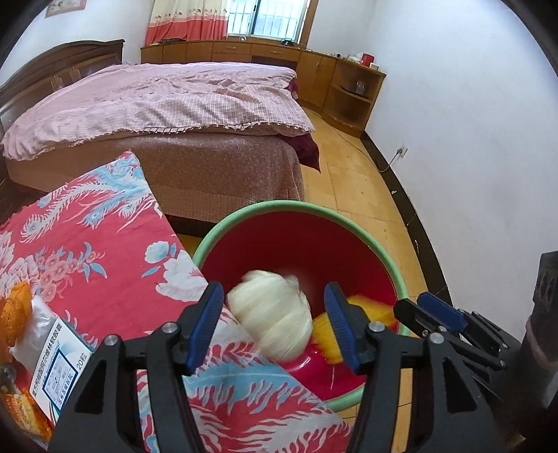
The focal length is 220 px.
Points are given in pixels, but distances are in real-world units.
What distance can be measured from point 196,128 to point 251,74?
0.904m

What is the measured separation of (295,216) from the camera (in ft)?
0.919

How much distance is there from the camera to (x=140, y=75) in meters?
1.101

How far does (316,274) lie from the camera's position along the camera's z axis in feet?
1.130

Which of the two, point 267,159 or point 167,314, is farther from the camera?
point 267,159

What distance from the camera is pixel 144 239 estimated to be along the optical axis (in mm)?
177

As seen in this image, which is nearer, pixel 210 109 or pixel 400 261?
pixel 210 109

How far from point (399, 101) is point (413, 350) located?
192.9cm

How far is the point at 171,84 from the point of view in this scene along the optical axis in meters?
0.818

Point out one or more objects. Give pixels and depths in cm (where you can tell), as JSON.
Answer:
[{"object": "red floral cloth", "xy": [87, 251]}, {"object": "bed", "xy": [167, 105], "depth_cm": 54.8}, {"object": "cream crumpled paper ball", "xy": [272, 321]}, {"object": "yellow foam fruit net", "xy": [370, 307]}]

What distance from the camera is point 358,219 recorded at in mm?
1129

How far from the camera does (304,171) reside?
52.70 inches

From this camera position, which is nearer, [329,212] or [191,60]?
[329,212]

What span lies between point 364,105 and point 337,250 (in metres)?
2.265

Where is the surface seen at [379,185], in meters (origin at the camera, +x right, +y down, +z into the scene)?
(0.783, -0.344, 1.469)

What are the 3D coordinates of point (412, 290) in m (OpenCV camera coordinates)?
(0.668, 0.295, 0.870)

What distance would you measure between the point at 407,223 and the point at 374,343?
1377mm

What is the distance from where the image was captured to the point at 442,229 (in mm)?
894
